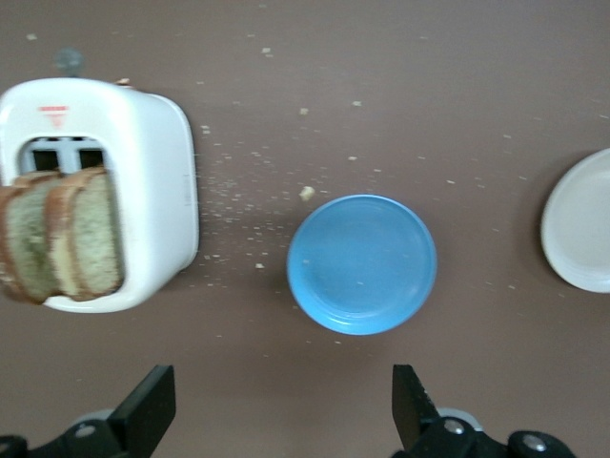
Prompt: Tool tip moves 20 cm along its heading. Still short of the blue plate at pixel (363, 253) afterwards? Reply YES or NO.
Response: YES

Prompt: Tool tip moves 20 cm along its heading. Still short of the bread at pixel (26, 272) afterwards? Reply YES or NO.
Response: NO

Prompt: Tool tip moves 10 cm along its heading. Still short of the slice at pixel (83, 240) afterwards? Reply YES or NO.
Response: YES

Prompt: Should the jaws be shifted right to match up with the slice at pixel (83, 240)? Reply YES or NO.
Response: NO

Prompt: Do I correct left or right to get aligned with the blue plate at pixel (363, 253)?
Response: right

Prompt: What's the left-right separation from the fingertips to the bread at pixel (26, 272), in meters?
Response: 0.219 to the left

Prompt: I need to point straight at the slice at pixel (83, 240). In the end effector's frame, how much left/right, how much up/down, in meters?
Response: 0.176 to the left; 0.043 up

